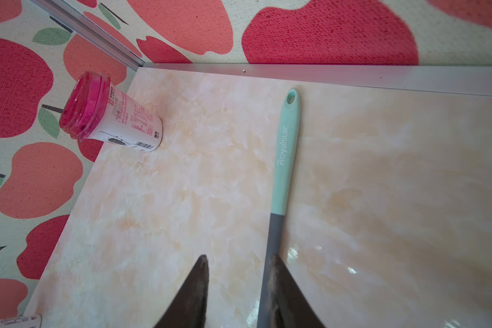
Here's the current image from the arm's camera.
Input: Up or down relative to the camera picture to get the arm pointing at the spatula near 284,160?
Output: up
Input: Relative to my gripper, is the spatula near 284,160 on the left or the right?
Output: right
